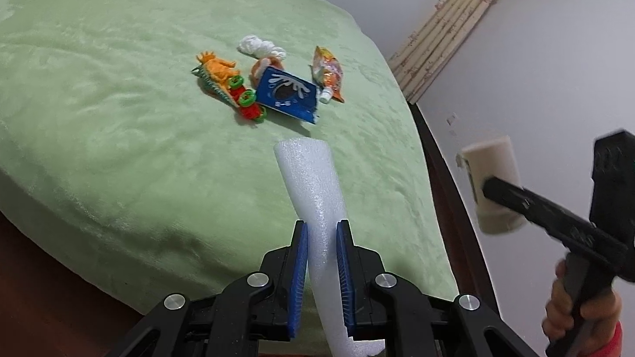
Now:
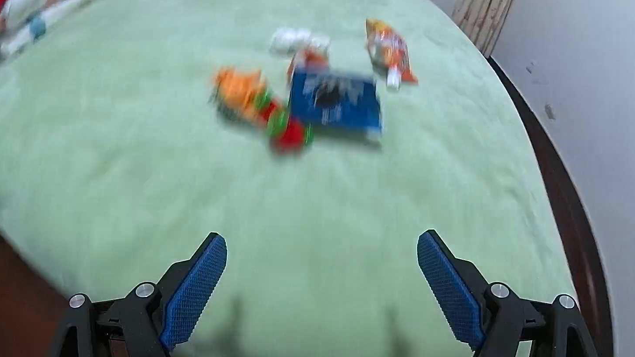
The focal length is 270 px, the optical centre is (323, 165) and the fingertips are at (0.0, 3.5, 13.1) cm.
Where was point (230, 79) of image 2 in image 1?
[213, 61]
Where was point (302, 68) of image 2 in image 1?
[272, 67]
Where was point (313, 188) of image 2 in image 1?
[263, 148]
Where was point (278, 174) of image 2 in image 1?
[240, 133]
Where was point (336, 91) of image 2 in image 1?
[291, 86]
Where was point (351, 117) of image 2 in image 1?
[295, 108]
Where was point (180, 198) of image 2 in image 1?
[169, 130]
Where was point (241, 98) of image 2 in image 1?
[221, 77]
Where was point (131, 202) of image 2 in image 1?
[127, 125]
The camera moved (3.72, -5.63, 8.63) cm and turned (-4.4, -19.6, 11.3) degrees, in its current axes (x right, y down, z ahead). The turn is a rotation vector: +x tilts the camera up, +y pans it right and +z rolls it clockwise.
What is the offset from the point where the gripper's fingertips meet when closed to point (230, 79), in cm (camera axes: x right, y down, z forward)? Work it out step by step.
Match in image 1: (213, 61)
Lens distortion: too large to triangulate
Estimated depth ≈ 25.9 cm
Right of the camera ≈ -9.7 cm
Down from the camera ≈ -8.9 cm
From the fingertips = (right, down, depth) − fingertips = (-9.7, -8.9, 25.9) − (0.0, 3.5, 13.1) = (-9.7, -12.4, 12.8) cm
Between the fingers? no
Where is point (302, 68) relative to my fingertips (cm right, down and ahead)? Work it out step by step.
Match in image 1: (272, 67)
Lens distortion: too large to triangulate
Estimated depth ≈ 22.3 cm
Right of the camera ≈ -1.8 cm
Down from the camera ≈ -8.3 cm
From the fingertips = (right, down, depth) − fingertips = (-1.8, -8.3, 22.3) − (0.0, 3.5, 13.1) = (-1.8, -11.8, 9.2) cm
Between the fingers? no
